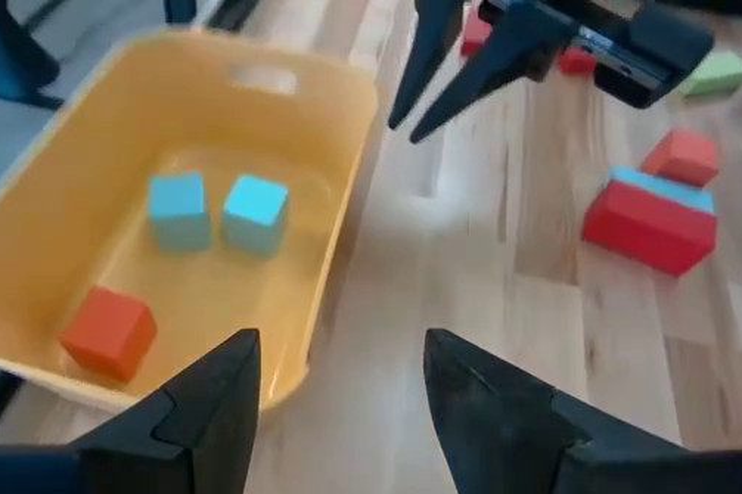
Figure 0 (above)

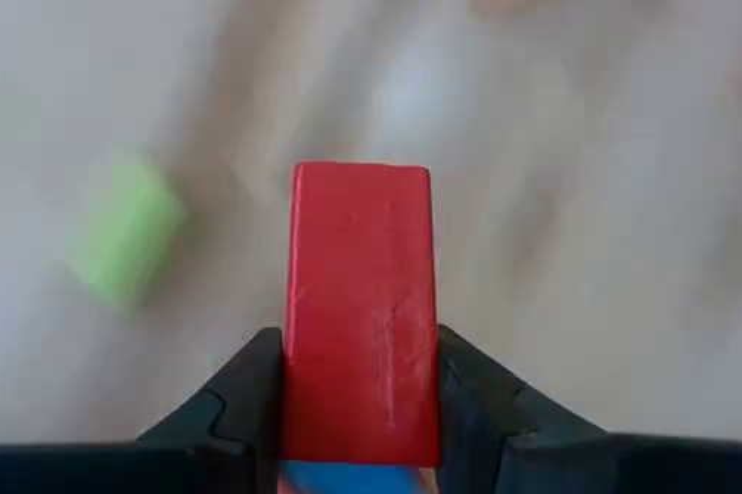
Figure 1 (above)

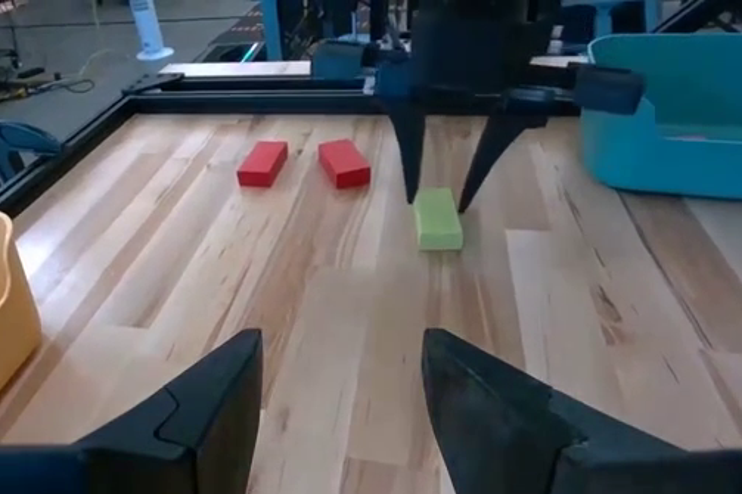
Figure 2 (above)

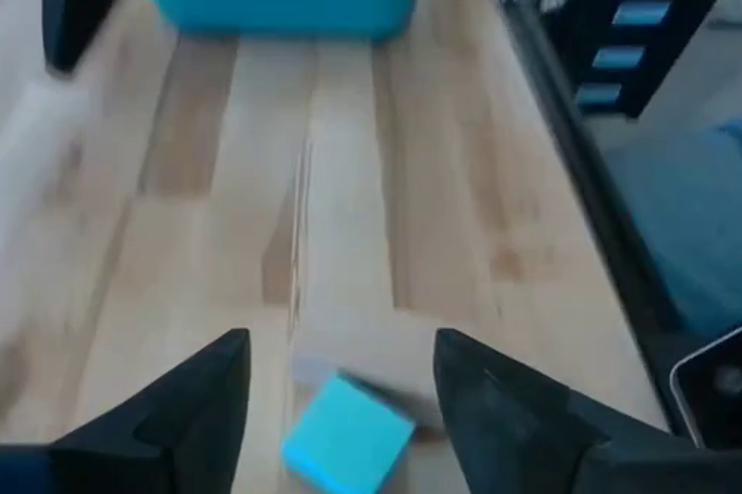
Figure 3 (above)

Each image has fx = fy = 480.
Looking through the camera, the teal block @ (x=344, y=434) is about 14.2 cm away.
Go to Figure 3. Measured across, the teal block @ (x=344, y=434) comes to 3.1 cm.
